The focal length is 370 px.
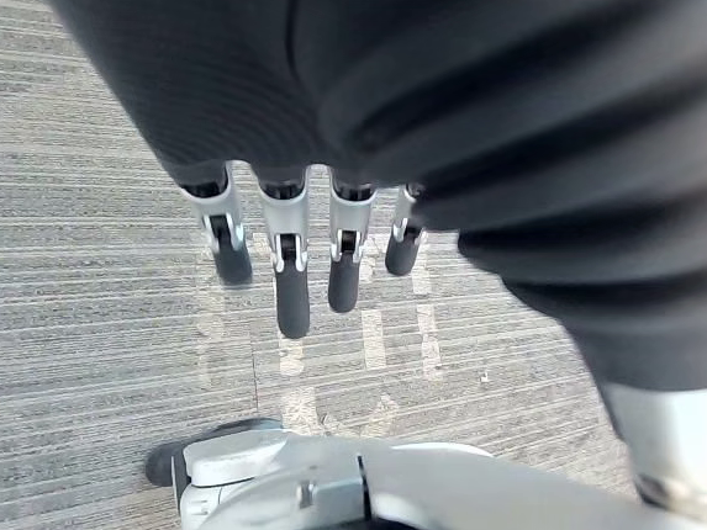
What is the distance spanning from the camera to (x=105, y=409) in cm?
53.0

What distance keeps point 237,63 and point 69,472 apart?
660 millimetres

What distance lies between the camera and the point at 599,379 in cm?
8.1

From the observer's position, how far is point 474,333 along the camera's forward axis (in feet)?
2.482

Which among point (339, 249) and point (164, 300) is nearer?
point (339, 249)

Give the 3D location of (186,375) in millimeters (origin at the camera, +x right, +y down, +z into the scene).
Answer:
(-251, 166, 565)

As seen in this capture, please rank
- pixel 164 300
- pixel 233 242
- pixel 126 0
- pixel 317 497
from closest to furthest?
1. pixel 126 0
2. pixel 317 497
3. pixel 233 242
4. pixel 164 300

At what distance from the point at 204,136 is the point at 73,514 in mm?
660

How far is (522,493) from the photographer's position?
0.080 m

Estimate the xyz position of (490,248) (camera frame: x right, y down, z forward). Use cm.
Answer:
(2.7, -0.3, 7.4)

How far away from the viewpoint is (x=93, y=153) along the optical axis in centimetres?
57.3

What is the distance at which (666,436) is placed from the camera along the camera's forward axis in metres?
0.075

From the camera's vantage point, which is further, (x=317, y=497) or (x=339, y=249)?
(x=339, y=249)

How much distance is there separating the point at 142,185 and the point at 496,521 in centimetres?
65.3

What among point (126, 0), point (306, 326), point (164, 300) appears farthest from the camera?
point (164, 300)

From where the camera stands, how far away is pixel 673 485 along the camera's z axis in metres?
0.076

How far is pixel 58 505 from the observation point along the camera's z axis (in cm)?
50.1

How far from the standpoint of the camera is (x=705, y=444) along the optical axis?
0.234 feet

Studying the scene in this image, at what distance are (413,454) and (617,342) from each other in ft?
0.204

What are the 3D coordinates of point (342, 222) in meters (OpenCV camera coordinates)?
(-0.004, -0.017, 0.149)

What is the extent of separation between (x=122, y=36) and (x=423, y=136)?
0.051 metres

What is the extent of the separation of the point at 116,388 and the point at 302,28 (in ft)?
2.040

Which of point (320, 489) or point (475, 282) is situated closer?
point (320, 489)
